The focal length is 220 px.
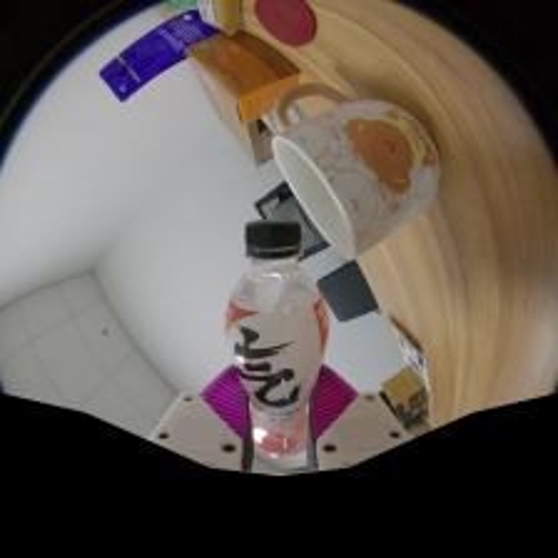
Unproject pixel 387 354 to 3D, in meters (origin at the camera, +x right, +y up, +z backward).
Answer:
(1.009, -0.718, -1.771)

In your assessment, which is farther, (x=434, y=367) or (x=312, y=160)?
(x=434, y=367)

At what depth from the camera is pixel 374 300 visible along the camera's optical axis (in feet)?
4.419

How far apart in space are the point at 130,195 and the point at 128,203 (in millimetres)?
90

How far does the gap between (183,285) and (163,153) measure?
1012 mm

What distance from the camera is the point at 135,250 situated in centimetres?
154.5

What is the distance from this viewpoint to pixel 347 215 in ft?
0.285

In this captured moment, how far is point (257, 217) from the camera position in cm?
149.7

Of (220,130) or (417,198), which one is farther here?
(220,130)

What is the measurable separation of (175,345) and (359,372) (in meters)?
1.718

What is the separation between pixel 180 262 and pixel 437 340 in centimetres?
167.3

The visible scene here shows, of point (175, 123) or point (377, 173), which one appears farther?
point (175, 123)

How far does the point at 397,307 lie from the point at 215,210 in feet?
4.648

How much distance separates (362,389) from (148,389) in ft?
6.896

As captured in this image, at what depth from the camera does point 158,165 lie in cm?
112.4

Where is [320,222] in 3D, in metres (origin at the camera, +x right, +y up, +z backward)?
(0.031, 0.043, -0.162)

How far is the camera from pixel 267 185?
56.68 inches

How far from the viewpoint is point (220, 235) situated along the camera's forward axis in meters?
1.525

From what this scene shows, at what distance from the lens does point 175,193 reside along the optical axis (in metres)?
1.441

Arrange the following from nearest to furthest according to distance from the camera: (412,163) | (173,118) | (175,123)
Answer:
1. (412,163)
2. (173,118)
3. (175,123)

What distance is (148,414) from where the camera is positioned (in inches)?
53.92

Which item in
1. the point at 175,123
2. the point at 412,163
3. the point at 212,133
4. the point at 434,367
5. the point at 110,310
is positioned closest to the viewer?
the point at 412,163

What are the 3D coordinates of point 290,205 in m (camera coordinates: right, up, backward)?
(0.051, 0.344, -0.992)
